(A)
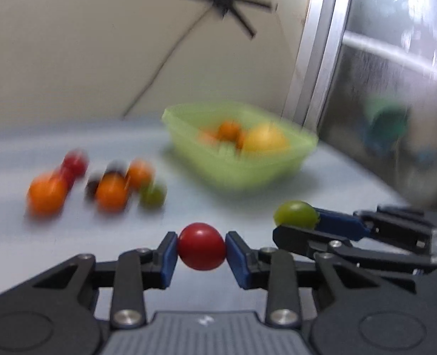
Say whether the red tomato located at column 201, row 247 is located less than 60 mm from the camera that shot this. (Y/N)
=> N.
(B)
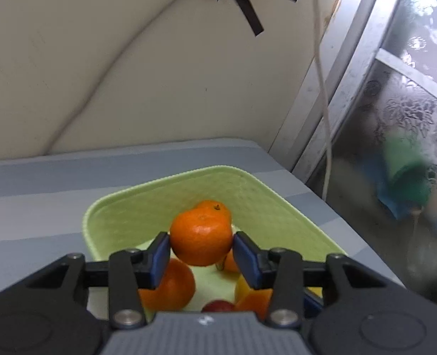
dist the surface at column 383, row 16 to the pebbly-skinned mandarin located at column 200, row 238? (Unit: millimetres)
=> Approximately 489 mm.
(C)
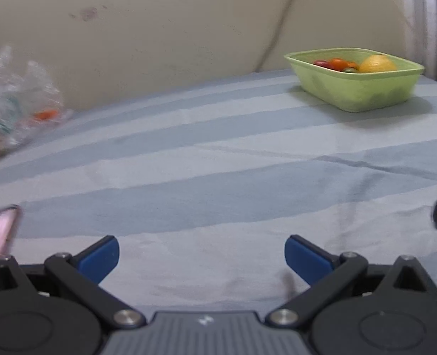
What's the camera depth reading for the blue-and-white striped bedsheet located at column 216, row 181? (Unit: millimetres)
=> Approximately 235 mm.
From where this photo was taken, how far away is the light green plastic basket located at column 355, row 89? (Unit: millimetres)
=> Approximately 267 mm.
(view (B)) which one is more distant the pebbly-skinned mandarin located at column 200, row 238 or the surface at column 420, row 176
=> The surface at column 420, row 176.
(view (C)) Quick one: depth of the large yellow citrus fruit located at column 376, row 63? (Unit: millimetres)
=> Approximately 283 mm.
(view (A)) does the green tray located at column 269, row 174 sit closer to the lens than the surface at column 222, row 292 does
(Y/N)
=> N.
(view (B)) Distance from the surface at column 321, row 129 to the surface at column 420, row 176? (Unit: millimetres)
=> Approximately 216 mm.
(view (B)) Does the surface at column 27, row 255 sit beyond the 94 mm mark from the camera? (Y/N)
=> Y.
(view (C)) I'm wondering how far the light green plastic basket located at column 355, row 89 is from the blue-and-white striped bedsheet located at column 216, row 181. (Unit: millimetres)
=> Approximately 196 mm.
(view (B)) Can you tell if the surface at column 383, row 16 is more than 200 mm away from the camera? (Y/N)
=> Y.
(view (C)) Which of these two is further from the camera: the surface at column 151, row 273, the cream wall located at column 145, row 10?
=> The cream wall located at column 145, row 10.
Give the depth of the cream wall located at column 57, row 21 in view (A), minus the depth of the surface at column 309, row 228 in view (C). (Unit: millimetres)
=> 153 mm.
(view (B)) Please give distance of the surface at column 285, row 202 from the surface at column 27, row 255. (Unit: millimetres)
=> Approximately 231 mm.
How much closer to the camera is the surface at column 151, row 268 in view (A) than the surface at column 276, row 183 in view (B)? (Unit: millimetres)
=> 281 mm.
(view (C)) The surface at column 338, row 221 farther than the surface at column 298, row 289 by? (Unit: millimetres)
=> Approximately 33 mm.
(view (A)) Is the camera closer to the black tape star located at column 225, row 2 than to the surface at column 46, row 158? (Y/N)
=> N.
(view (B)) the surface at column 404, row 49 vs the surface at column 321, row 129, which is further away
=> The surface at column 321, row 129.
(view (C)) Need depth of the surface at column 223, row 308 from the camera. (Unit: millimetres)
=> Approximately 142 mm.
